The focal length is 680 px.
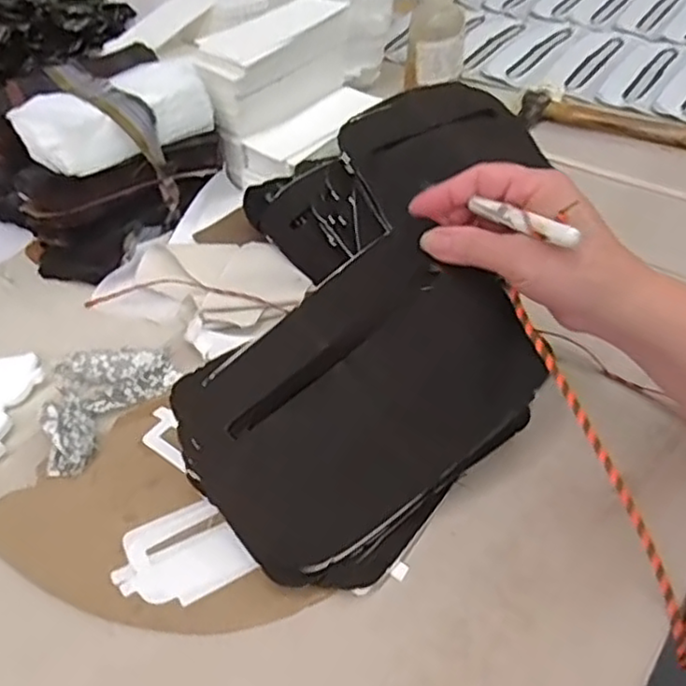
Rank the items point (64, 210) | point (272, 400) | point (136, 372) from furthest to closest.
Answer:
1. point (64, 210)
2. point (136, 372)
3. point (272, 400)

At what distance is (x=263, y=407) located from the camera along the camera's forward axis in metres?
0.397

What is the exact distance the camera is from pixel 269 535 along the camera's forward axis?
1.188ft

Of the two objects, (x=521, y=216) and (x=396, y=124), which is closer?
(x=521, y=216)

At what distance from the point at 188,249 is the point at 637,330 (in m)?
0.352

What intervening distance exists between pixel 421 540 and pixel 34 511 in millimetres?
227

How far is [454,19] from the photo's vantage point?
0.723m

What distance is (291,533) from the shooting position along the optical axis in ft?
1.184

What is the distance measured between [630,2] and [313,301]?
0.856 meters

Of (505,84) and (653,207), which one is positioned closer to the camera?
(653,207)

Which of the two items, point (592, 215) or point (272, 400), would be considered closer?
point (592, 215)

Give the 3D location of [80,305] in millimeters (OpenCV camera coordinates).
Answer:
(-210, -30, 541)

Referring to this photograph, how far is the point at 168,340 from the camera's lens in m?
0.501

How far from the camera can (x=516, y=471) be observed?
15.84 inches

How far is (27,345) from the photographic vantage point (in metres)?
0.520

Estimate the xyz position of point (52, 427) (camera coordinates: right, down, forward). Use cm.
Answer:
(-18.5, 5.4, 43.2)

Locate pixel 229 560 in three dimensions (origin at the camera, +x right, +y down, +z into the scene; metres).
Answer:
(-0.062, 0.118, 0.370)

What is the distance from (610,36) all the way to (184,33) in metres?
0.534

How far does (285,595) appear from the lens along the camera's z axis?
356 mm

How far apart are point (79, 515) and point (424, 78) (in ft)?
1.909

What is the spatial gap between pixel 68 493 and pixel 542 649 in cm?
27.9

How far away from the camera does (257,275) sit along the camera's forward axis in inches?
21.50

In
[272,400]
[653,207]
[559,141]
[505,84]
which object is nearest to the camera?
[272,400]
